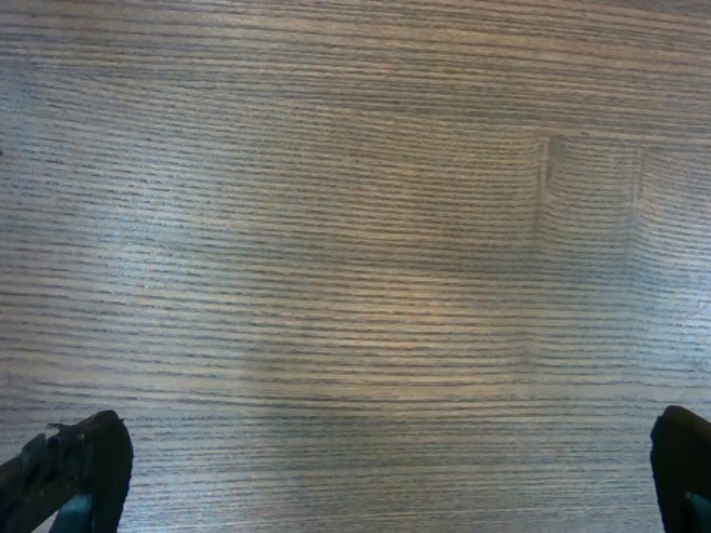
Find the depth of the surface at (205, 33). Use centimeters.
15.6 centimeters
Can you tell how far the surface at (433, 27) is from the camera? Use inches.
6.3 inches
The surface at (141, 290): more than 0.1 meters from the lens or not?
yes
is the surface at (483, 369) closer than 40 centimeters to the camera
yes
